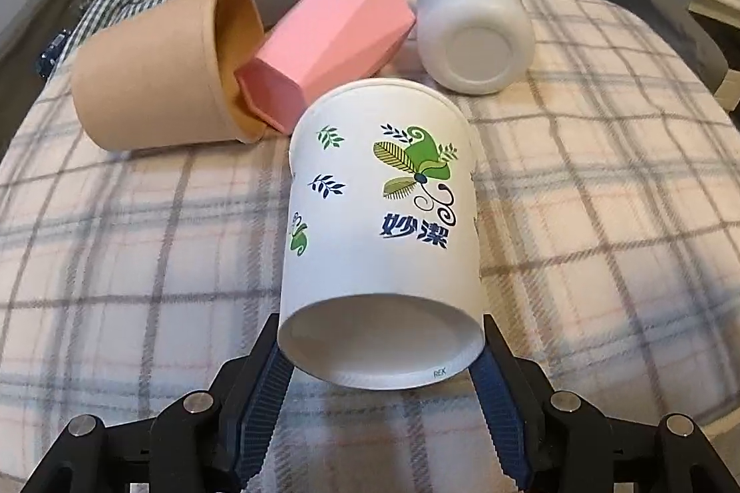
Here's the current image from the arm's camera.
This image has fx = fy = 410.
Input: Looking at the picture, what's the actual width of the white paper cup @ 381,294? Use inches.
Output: 2.0 in
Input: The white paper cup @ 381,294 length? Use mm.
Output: 93 mm
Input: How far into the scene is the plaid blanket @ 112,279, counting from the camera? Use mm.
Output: 163 mm
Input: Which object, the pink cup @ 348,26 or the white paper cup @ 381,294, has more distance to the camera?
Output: The pink cup
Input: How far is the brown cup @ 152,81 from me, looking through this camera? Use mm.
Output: 156 mm
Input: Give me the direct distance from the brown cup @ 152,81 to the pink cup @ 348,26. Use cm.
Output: 10.0 cm
